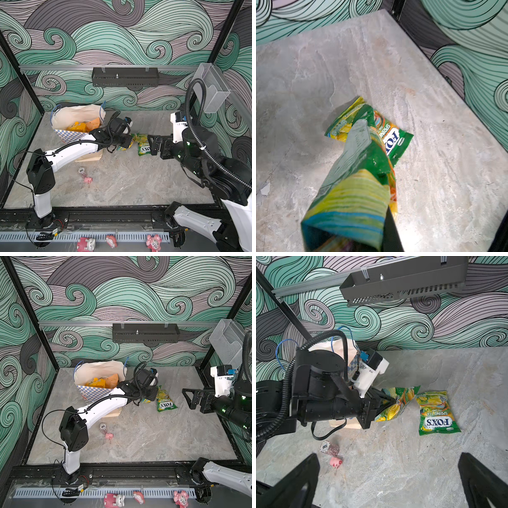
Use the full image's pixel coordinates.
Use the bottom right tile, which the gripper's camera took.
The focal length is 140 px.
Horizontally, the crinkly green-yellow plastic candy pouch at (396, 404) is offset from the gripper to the right.
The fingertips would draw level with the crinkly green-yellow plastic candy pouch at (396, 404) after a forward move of 9.7 in.
